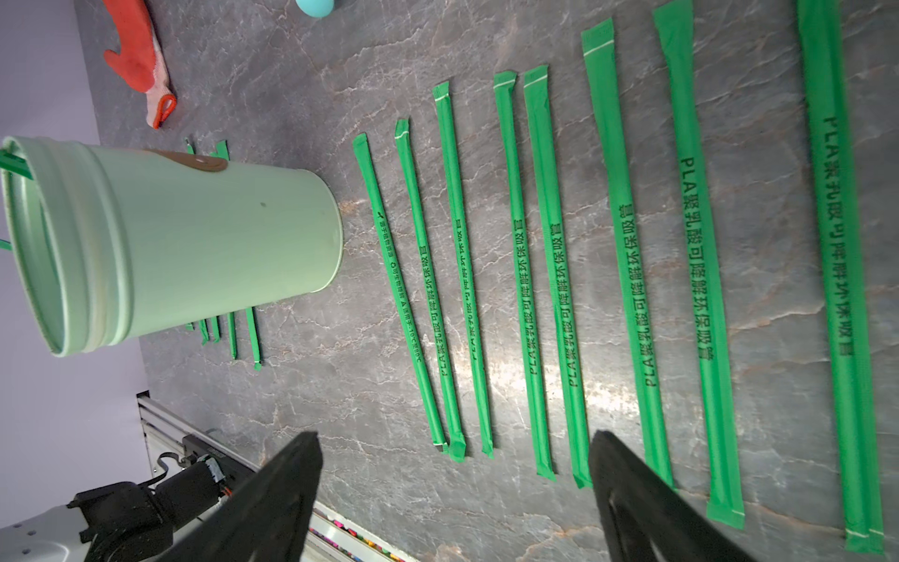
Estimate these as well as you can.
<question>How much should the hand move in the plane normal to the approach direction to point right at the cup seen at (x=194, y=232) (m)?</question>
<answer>0.149m left and 0.027m up</answer>
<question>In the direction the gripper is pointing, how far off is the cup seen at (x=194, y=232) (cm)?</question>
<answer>10.7cm</answer>
